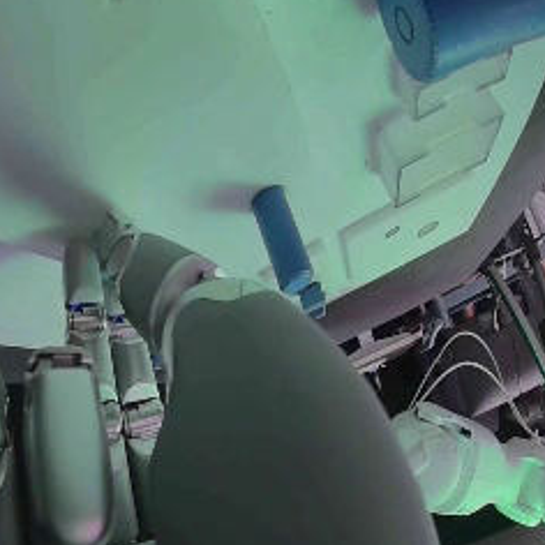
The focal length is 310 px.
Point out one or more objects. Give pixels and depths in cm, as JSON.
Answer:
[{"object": "short peg", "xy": [285, 243], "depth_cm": 13.6}]

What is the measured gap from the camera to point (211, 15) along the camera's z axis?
0.08 m

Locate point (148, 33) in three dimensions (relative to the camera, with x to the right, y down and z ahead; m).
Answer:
(-0.030, -0.055, 0.076)

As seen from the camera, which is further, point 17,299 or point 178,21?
point 17,299

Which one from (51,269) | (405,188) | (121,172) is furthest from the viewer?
(405,188)

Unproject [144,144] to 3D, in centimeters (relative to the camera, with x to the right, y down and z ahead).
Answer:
(-4.3, -3.8, 10.3)

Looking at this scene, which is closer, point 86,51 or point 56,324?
point 86,51

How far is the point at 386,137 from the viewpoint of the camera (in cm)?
16.0

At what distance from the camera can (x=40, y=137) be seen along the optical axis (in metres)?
0.08

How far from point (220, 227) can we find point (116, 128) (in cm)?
7.8

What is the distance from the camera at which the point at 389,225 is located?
245 millimetres

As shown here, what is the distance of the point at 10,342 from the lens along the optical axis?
0.549 ft

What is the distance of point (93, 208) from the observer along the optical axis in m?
0.11

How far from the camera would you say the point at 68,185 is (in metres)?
0.10

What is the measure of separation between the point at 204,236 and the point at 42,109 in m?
0.10

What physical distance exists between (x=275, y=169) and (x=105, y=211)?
78 mm

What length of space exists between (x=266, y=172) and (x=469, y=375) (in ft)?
5.19

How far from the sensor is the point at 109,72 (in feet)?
0.26
